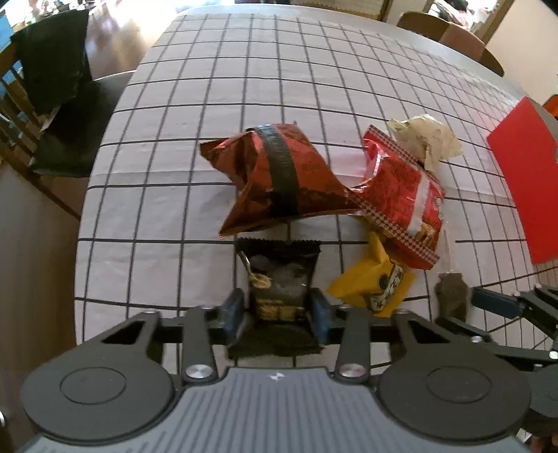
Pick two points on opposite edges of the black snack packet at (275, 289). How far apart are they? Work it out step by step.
Physical span ≈ 4.8 cm
Edges: (274, 322), (277, 240)
Span in the image = √((277 − 274)² + (322 − 240)²) = 82 px
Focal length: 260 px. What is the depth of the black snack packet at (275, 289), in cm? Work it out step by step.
Distance from the camera = focal length × physical span ÷ span in the image = 260 × 4.8 ÷ 82 = 15.2 cm
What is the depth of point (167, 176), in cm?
20.3
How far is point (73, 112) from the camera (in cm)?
59.0
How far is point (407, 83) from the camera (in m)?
0.305
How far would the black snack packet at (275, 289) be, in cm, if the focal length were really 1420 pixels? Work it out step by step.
Distance from the camera = focal length × physical span ÷ span in the image = 1420 × 4.8 ÷ 82 = 83.1 cm
